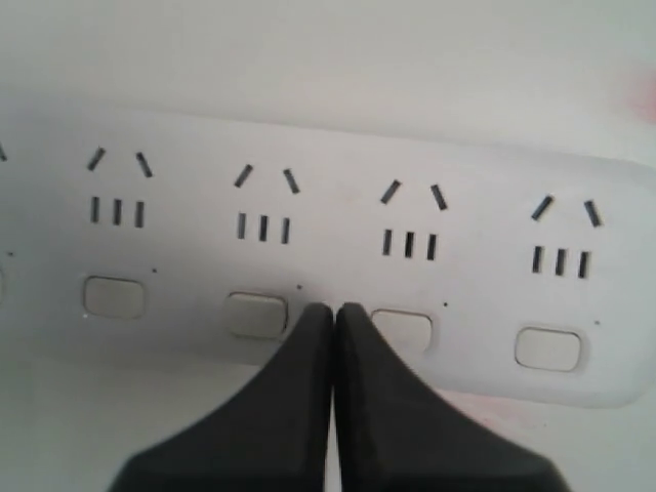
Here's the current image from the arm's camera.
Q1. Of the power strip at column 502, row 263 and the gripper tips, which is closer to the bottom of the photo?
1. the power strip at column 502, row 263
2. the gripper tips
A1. 2. the gripper tips

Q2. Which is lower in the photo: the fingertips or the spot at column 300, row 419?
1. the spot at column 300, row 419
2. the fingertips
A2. 1. the spot at column 300, row 419

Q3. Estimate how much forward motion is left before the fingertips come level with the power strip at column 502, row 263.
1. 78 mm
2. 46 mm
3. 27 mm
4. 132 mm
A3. 3. 27 mm

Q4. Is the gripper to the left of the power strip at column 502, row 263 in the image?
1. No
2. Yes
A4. 2. Yes

